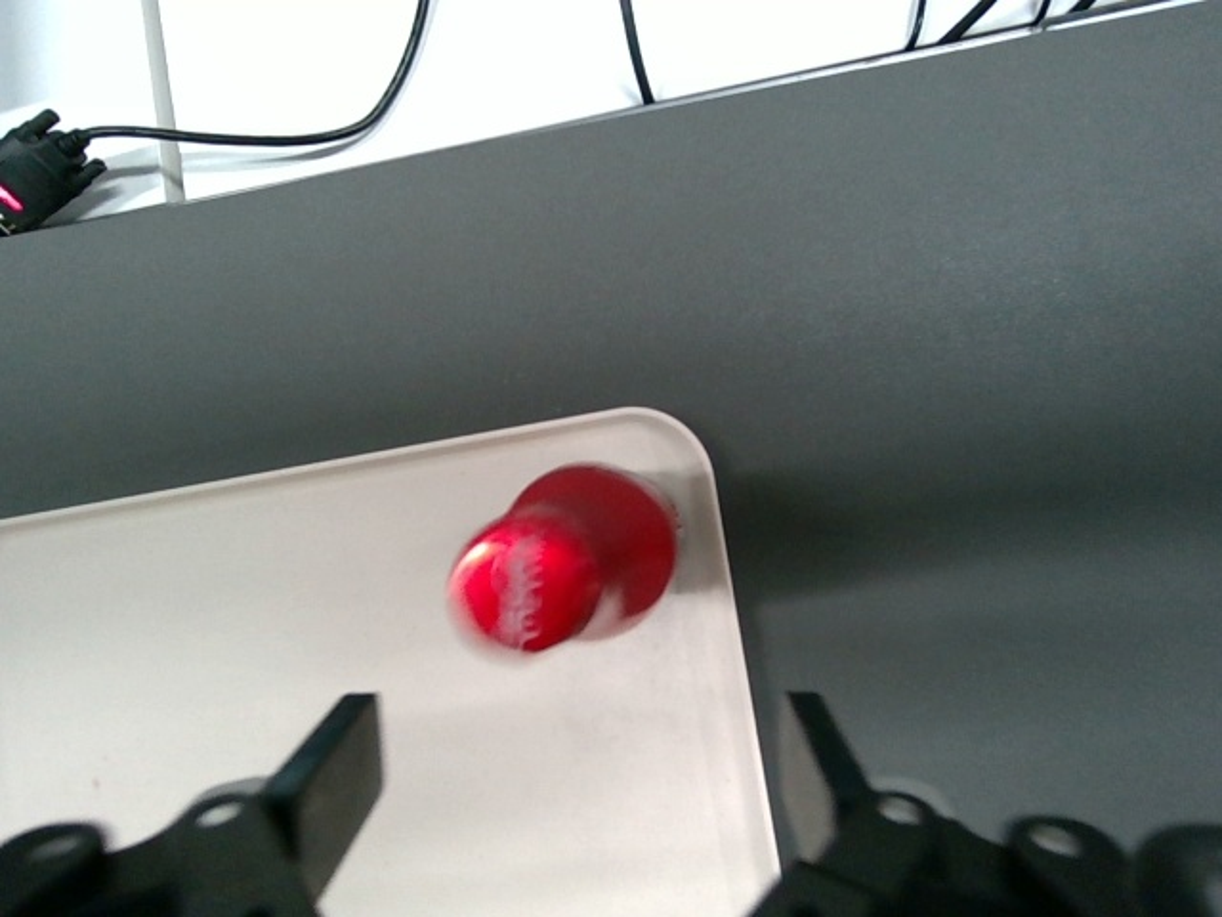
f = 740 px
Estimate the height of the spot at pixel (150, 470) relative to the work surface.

It's 0 cm up.

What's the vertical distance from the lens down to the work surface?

It's 31 cm up.

